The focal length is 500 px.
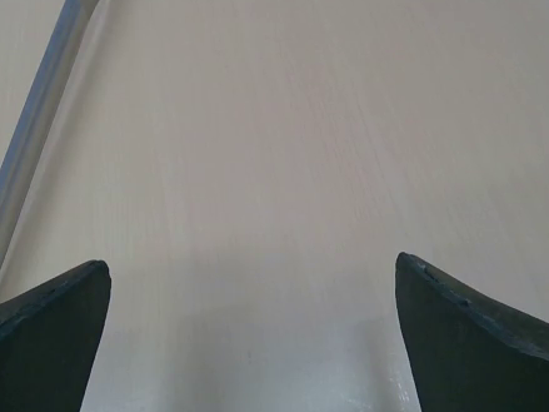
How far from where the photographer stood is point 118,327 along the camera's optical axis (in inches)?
7.33

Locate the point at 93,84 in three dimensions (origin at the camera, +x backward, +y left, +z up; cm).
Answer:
(-25.0, 9.2, 6.2)

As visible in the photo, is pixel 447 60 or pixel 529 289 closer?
pixel 529 289

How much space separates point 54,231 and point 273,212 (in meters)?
0.094

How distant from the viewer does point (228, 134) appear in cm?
22.8

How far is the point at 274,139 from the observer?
0.225m

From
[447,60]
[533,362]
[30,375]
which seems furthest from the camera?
[447,60]

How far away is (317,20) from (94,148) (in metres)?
0.134

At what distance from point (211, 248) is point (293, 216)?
36 mm

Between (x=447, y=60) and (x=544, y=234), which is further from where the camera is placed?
(x=447, y=60)

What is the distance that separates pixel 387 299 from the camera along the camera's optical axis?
18.6 centimetres

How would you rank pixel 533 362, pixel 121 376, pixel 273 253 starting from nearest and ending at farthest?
pixel 533 362, pixel 121 376, pixel 273 253

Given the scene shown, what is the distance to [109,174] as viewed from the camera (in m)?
0.221

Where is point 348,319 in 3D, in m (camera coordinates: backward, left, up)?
(-0.183, -0.027, -0.042)

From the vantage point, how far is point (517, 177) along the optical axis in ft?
0.686

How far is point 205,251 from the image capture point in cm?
20.0

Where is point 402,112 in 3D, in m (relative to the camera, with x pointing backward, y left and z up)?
(-0.229, -0.059, 0.043)

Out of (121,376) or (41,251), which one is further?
(41,251)

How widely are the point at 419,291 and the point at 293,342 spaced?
67 millimetres

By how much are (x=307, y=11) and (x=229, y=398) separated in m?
0.201

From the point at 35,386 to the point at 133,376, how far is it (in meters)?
0.079

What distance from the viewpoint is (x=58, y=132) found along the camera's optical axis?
0.235 meters

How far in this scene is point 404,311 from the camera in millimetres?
142
